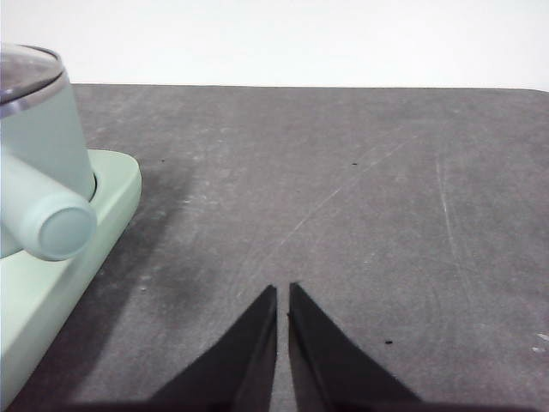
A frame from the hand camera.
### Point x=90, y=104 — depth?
611 millimeters.

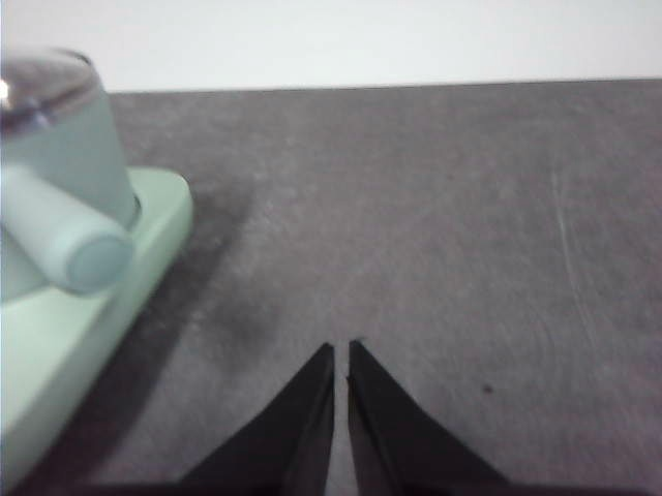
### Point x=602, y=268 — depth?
326 millimeters.

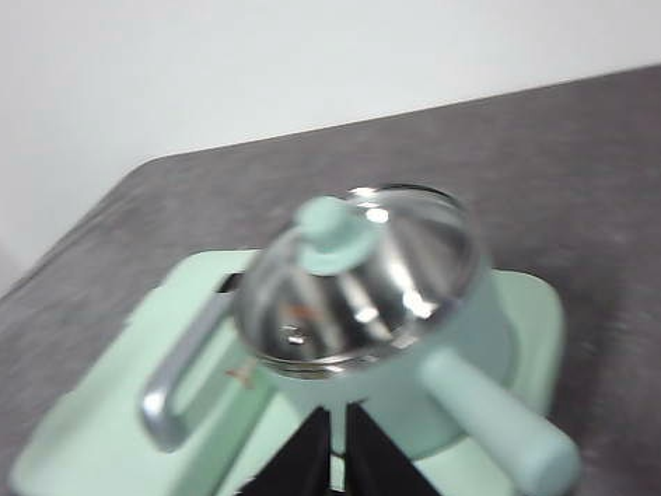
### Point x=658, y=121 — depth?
607 millimeters.

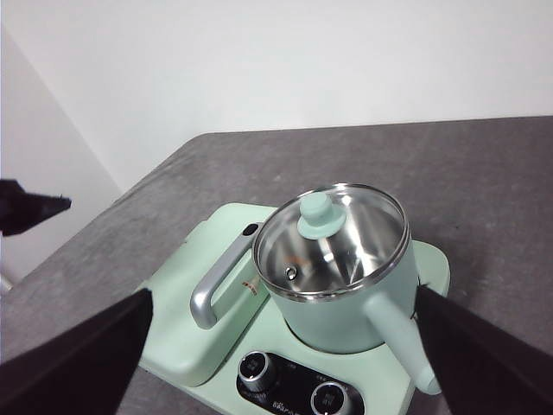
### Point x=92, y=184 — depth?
1513 millimeters.

